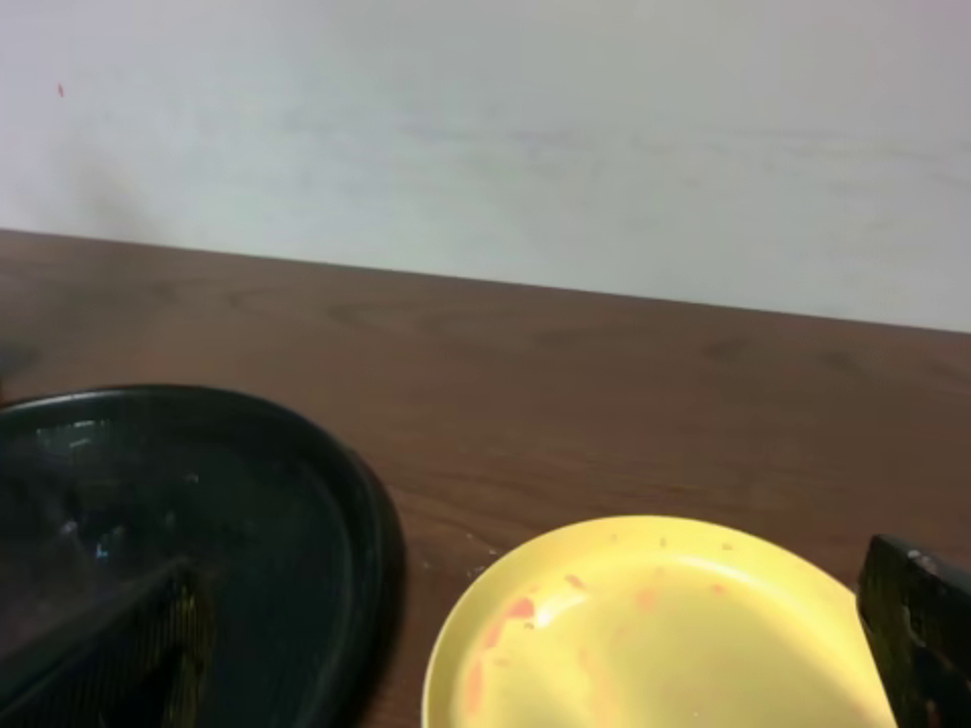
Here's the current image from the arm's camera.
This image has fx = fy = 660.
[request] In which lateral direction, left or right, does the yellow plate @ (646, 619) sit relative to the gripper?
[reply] right
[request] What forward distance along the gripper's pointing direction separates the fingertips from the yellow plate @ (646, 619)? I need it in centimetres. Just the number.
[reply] 14.7
